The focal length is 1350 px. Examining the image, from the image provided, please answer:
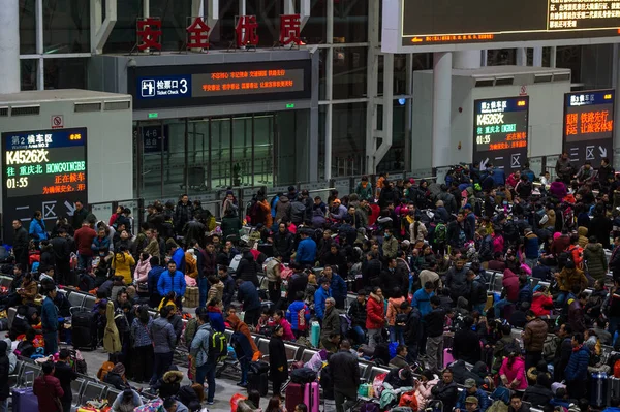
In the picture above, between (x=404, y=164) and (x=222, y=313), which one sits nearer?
(x=222, y=313)

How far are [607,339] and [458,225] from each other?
21.2 ft

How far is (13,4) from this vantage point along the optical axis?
110ft

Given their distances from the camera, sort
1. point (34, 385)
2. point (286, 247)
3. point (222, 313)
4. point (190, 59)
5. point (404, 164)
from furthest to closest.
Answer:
point (404, 164)
point (190, 59)
point (286, 247)
point (222, 313)
point (34, 385)

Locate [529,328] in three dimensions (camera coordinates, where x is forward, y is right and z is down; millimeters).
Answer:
(21266, 3470, 1943)

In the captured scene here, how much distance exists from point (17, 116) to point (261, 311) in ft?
34.9

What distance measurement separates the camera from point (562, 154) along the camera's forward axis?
39.0 meters

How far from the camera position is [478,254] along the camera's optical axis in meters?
27.7

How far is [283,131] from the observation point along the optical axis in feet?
131

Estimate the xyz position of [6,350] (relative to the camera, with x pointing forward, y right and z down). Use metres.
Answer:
(19.80, -4.46, 2.13)

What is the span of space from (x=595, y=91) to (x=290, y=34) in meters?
10.6

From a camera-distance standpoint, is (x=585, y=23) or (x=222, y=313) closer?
(x=222, y=313)

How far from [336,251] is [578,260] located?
4.65 m

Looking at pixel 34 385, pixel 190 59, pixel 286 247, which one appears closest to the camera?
pixel 34 385

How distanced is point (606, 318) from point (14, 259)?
479 inches

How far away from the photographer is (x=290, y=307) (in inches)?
901

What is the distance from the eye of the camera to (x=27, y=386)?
805 inches

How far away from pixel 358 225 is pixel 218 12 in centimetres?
1032

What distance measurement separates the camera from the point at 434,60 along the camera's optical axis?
39.2 meters

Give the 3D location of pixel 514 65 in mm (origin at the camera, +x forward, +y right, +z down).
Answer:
(45719, 6934, -4775)

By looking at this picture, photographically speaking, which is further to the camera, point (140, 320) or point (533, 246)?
point (533, 246)

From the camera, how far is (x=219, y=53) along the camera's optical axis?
121 feet

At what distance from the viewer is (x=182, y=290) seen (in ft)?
78.2
